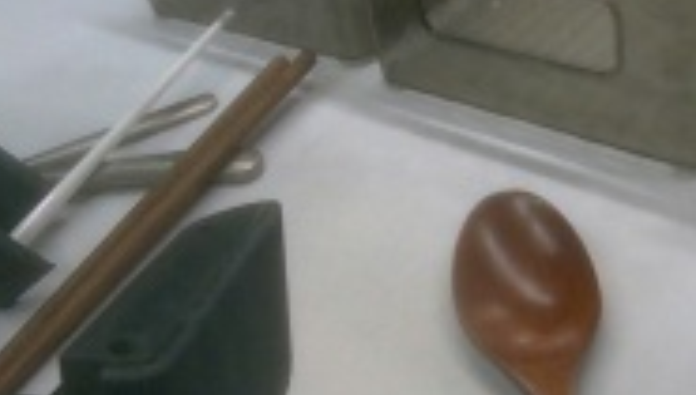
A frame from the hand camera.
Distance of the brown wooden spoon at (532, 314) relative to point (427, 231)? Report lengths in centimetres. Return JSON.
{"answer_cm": 6.7}

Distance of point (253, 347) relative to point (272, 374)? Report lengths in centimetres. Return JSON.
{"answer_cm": 0.8}

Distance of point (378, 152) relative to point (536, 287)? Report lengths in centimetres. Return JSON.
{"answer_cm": 11.2}

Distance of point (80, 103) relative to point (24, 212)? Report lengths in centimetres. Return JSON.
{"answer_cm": 9.0}

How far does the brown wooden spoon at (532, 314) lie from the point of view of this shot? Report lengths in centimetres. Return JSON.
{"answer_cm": 21.6}

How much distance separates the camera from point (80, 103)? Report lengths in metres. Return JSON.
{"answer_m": 0.394}

